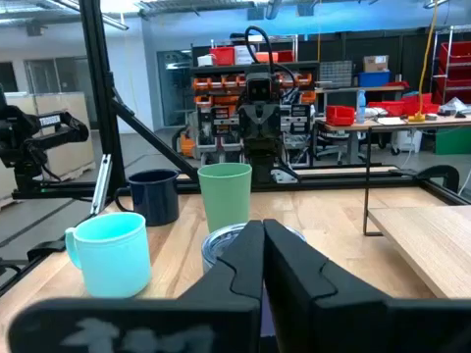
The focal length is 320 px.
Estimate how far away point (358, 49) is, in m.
4.423
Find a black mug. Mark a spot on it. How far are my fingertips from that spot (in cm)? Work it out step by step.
Where the fingertips would meet: pixel (260, 231), depth ≈ 10.9 cm
Black mug: pixel (157, 197), depth ≈ 58.5 cm
Ahead = object depth - fingertip depth = 58.5 - 10.9 = 47.6 cm
Right of the fingertips ≈ -14.4 cm
Down from the fingertips ≈ 1.9 cm
Total distance = √(ahead² + right² + down²) = √(47.6² + (-14.4)² + 1.9²) = 49.8 cm
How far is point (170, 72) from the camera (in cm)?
498.3
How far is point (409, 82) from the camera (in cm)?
439.3
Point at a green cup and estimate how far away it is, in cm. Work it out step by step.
Pixel: (227, 199)
Opposite edges: (203, 199), (250, 191)
Size in pixels = √((250 - 203)² + (199 - 191)²) = 48 px
Physical size ≈ 7.2 cm
Distance = focal length × physical size / size in pixels = 320 × 7.2 / 48 = 48.0 cm
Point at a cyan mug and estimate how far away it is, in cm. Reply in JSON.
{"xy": [107, 240], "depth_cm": 35.4}
